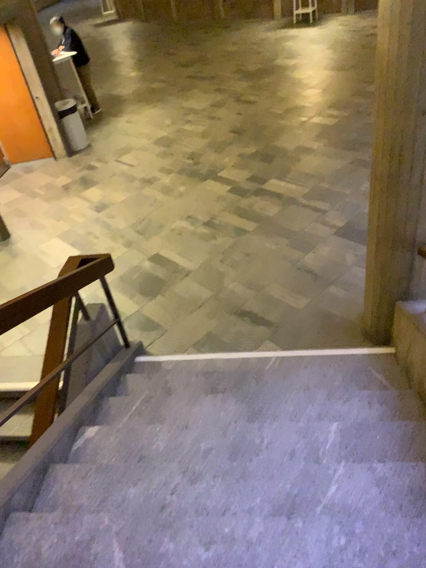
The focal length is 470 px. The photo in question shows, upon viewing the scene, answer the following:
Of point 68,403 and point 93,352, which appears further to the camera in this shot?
point 93,352

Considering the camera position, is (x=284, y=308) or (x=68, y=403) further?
(x=284, y=308)

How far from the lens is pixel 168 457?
237cm

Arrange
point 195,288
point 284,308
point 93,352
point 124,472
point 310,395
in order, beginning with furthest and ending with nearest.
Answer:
point 195,288
point 284,308
point 93,352
point 310,395
point 124,472

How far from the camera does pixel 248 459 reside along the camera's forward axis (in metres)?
2.27

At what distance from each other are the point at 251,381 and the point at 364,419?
827mm

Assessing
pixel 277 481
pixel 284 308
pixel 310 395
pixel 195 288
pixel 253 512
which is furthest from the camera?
pixel 195 288

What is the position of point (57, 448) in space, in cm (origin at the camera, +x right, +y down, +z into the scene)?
(-81, 89, 248)

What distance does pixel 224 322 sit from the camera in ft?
13.4

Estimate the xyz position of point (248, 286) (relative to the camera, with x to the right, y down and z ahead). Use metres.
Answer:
(0.34, 0.08, 4.43)

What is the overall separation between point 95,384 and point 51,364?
360 mm

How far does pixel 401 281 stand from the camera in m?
3.05

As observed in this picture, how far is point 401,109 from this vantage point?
247 cm

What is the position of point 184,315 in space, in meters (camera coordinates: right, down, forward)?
(-0.25, 0.33, 4.23)

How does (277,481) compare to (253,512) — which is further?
(277,481)

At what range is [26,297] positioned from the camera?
2414 millimetres

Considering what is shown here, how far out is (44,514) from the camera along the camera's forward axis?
206 cm

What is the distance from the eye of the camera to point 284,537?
1.76 meters

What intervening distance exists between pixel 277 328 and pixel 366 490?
1.97m

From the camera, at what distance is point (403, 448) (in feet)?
7.50

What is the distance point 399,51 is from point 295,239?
8.88 feet

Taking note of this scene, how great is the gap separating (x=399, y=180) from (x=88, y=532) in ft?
7.75

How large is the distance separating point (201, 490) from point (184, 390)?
1.07m
